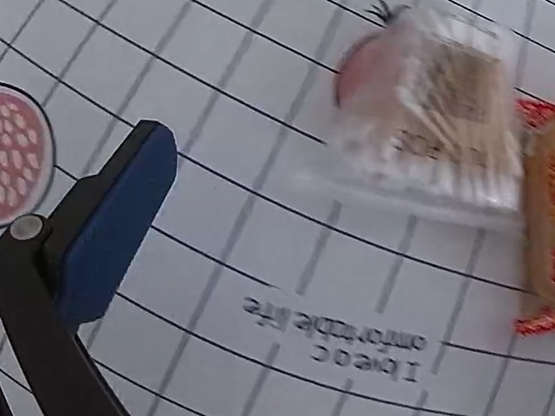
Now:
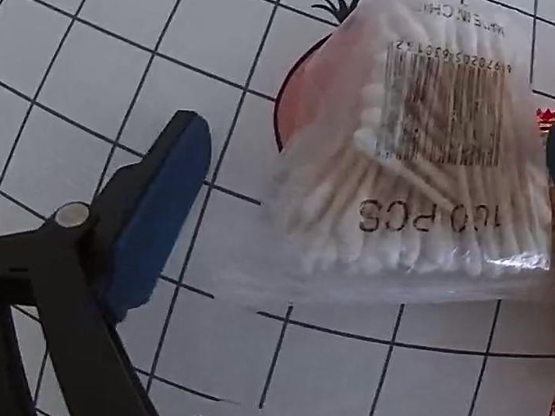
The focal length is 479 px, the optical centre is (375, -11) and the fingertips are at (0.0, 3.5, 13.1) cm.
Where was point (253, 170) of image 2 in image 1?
[318, 117]
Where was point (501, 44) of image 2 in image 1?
[498, 49]
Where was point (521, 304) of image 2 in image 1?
[497, 235]
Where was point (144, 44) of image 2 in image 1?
[243, 23]
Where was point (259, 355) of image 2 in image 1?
[304, 253]
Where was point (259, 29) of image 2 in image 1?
[327, 23]
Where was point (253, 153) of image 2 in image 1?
[319, 105]
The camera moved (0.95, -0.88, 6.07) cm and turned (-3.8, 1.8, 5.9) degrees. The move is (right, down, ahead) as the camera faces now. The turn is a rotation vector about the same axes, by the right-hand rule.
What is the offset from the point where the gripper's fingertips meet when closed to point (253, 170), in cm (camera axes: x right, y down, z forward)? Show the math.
Same point in image 1: (318, 117)
Lens distortion: too large to triangulate
Depth by eye ≈ 11.9 cm
Right of the camera ≈ -3.3 cm
Down from the camera ≈ 4.9 cm
From the fingertips = (right, down, depth) − fingertips = (-3.3, 4.9, 11.9) − (0.0, 3.5, 13.1) = (-3.3, 1.4, -1.2) cm
Would closing now pinch that exact spot? maybe
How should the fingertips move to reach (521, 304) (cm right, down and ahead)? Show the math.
Same point in image 1: (497, 235)
Lens distortion: too large to triangulate
Depth by eye ≈ 11.5 cm
Right of the camera ≈ 4.3 cm
Down from the camera ≈ 9.4 cm
From the fingertips = (right, down, depth) − fingertips = (4.3, 9.4, 11.5) − (0.0, 3.5, 13.1) = (4.3, 5.9, -1.6) cm
Would closing now pinch that exact spot? no
